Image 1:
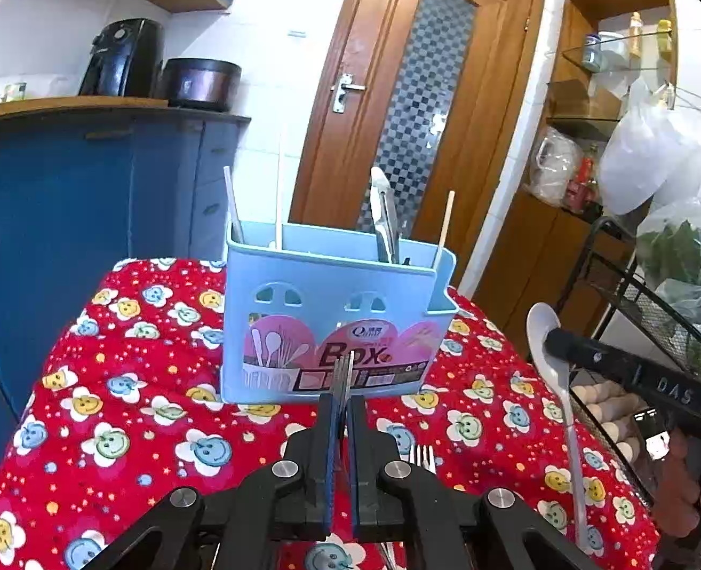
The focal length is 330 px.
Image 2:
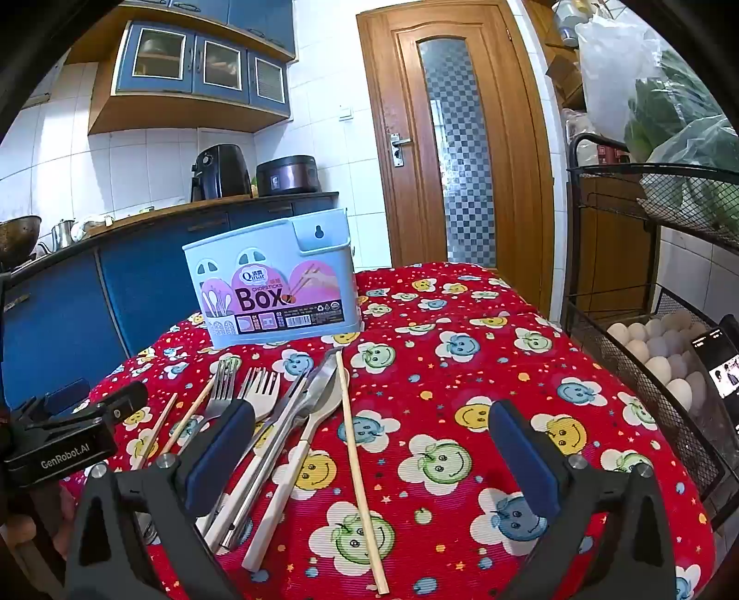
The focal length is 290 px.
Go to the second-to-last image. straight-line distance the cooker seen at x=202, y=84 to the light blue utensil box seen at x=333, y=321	1142 millimetres.
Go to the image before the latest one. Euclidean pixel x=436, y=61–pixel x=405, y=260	1306 millimetres.
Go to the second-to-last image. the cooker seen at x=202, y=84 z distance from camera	926 millimetres.
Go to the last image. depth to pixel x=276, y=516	114 millimetres.
